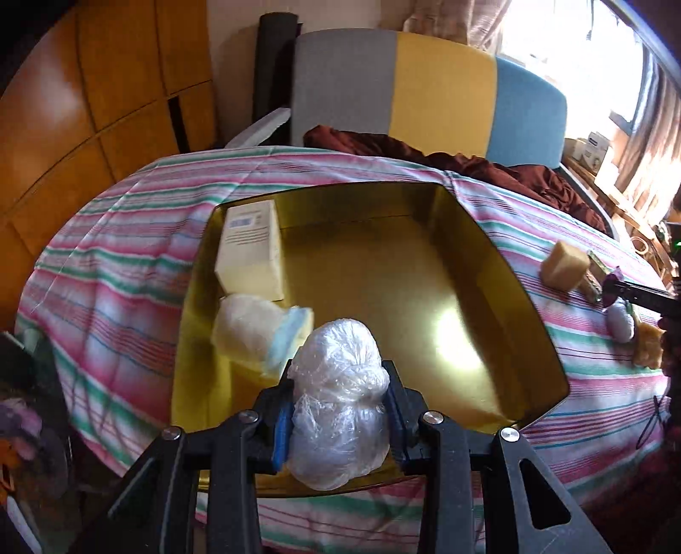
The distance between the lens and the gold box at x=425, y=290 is 251mm.
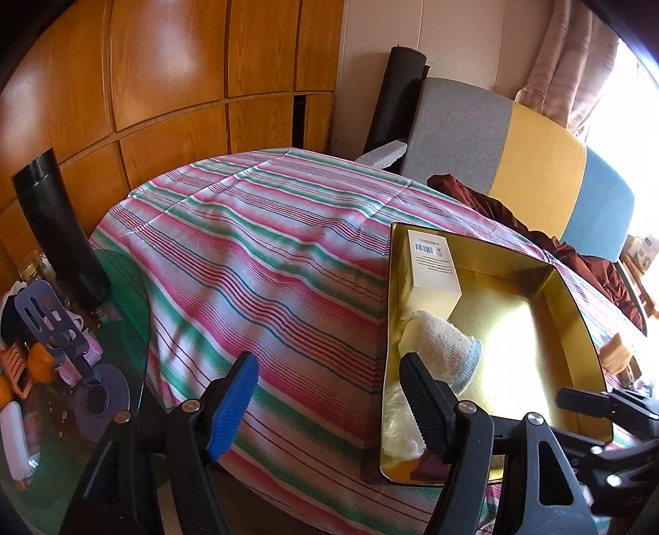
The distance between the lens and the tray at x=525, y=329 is 249mm.
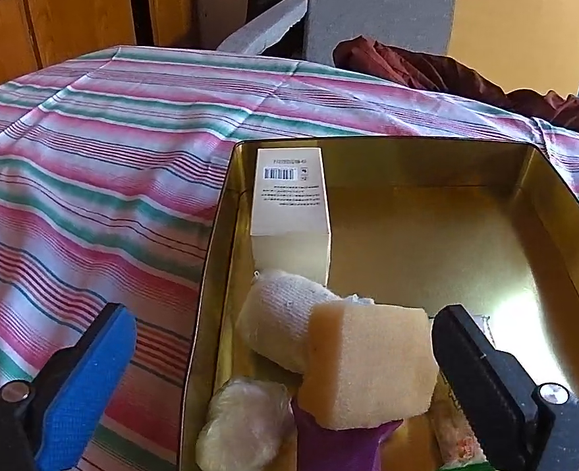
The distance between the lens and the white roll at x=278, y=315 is 213mm.
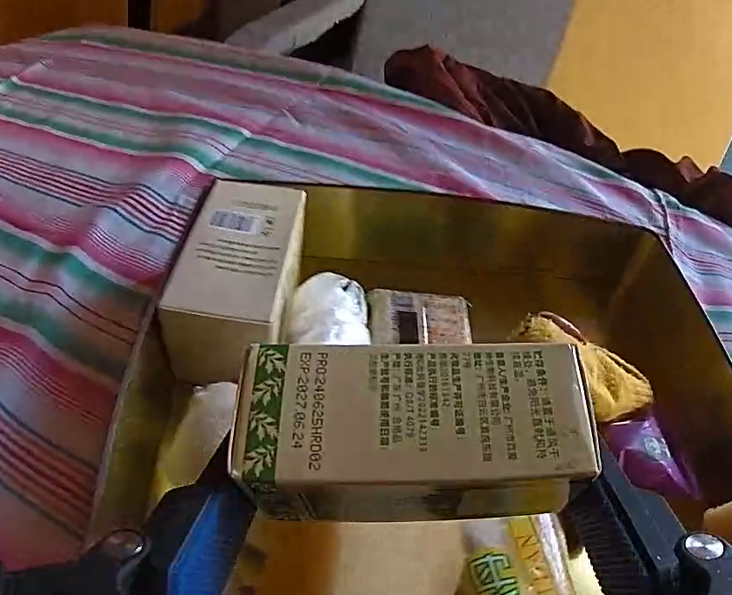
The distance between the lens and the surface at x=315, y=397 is 99mm.
